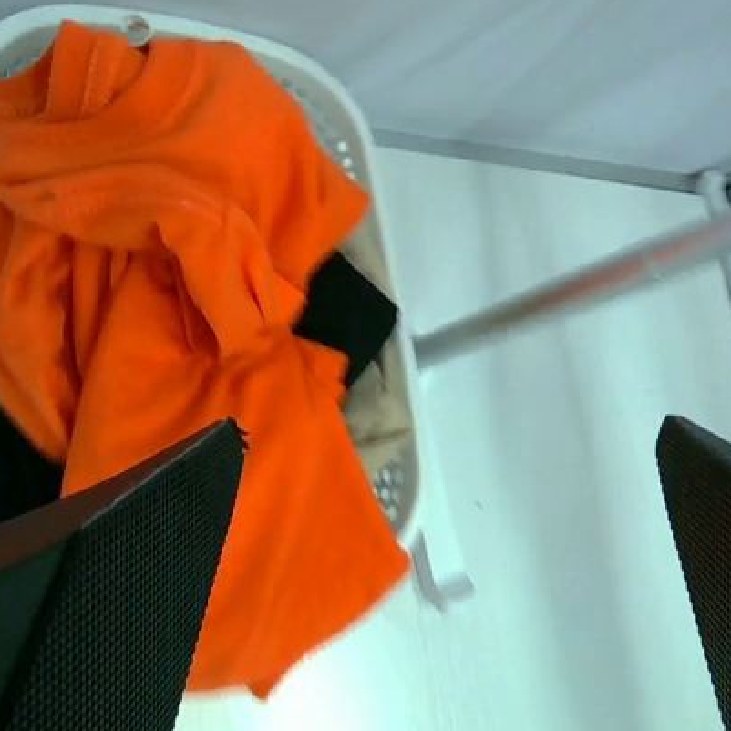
Operator: how far is the white basket @ column 17, row 39 away from the gripper tips
Report lengths in cm.
Robot: That's about 37.5 centimeters.
Operator: What side-to-side motion aligns the claw with the black garment @ column 349, row 316? Report lengths in cm.
Robot: Best guess: 5.6 centimeters left.
Operator: how far forward along the approach axis is the black garment @ column 349, row 316 relative to the finger tips
Report lengths in cm.
Robot: Around 18.3 centimeters to go.
